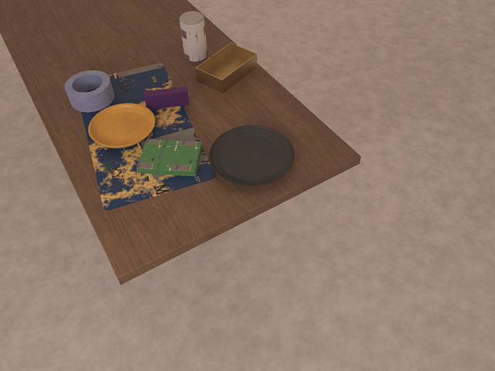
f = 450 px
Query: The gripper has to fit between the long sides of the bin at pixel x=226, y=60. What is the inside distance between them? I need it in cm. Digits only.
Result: 9
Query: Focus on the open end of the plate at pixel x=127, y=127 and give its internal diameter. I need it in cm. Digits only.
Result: 15
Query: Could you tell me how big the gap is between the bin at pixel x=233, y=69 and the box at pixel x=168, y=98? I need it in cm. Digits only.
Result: 8
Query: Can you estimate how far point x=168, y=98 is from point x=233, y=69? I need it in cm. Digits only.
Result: 23
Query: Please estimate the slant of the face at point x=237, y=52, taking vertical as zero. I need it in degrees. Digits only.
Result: 0
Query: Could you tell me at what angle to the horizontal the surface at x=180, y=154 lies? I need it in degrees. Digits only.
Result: 0
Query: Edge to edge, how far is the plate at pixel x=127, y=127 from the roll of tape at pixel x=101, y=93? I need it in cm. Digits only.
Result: 3
